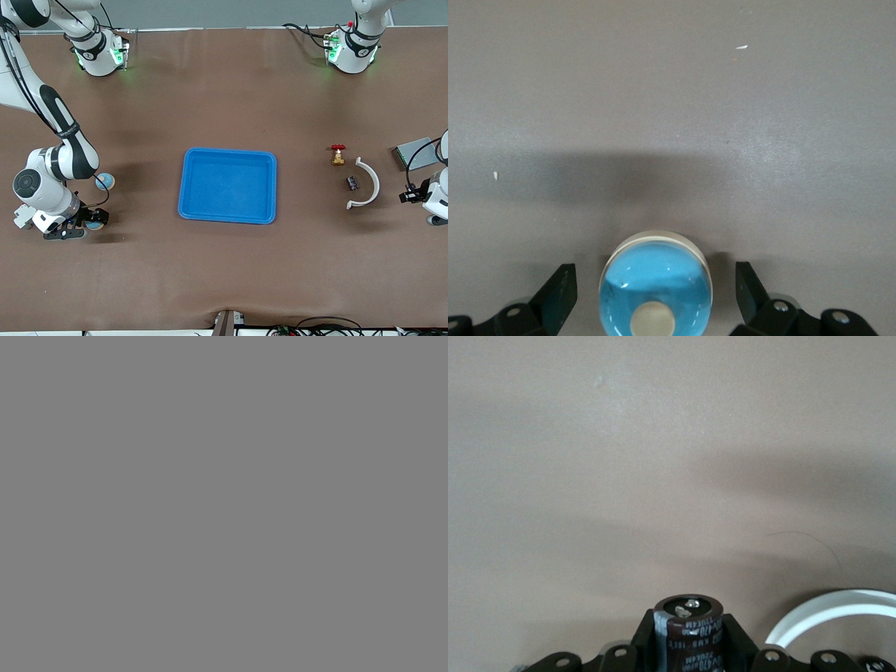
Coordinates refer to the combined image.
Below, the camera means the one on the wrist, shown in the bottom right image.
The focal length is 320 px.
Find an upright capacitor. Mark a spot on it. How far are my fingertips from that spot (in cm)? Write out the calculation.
Where the fingertips would meet: pixel (691, 639), depth: about 16.4 cm
Upright capacitor: pixel (685, 651), depth: about 12.5 cm
Ahead = object depth - fingertip depth = 12.5 - 16.4 = -3.9 cm
Right of the fingertips: about 0.0 cm
Down from the fingertips: about -1.0 cm
Total distance = sqrt(ahead^2 + right^2 + down^2) = sqrt((-3.9)^2 + 0.0^2 + (-1.0)^2) = 4.0 cm
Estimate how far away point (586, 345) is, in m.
0.237
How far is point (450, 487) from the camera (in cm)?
27.7
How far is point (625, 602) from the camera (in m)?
0.279
